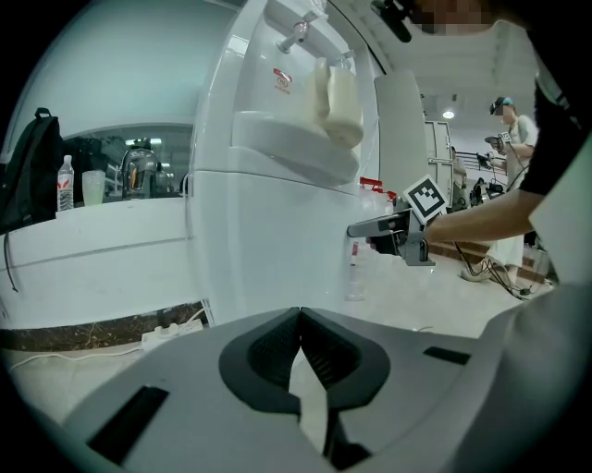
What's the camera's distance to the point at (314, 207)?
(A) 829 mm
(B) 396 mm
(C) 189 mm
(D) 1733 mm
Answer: (C)
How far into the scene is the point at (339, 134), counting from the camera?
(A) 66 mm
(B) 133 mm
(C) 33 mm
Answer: (B)
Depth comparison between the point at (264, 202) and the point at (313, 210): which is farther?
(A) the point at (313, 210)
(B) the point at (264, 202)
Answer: (A)
